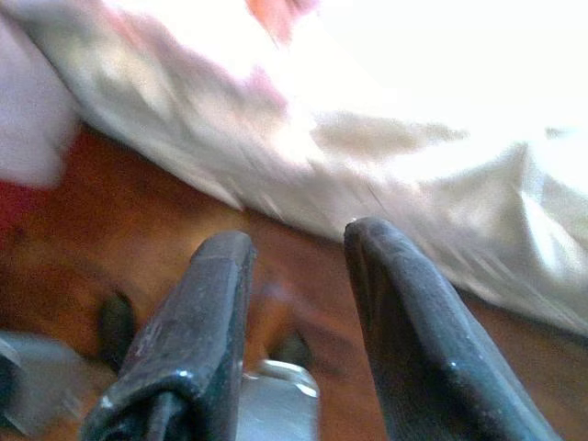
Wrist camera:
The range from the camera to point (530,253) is 29 centimetres.
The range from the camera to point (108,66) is 29 centimetres.
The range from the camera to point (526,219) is 27 centimetres.
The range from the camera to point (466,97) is 25 centimetres.
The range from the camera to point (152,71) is 28 centimetres.
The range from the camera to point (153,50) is 26 centimetres.
